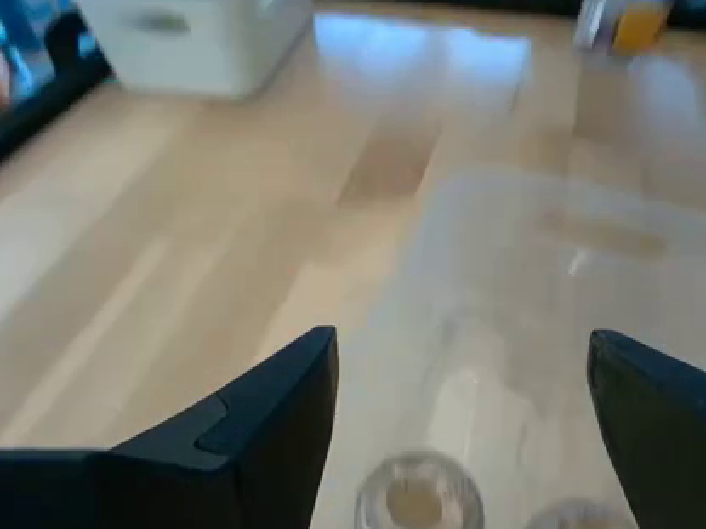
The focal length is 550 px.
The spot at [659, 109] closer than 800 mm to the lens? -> Yes
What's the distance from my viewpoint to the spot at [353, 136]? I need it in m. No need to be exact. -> Roughly 0.40 m.
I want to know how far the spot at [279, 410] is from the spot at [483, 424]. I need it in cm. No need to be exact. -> Somewhere around 19 cm.
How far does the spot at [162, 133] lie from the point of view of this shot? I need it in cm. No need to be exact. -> About 42 cm.
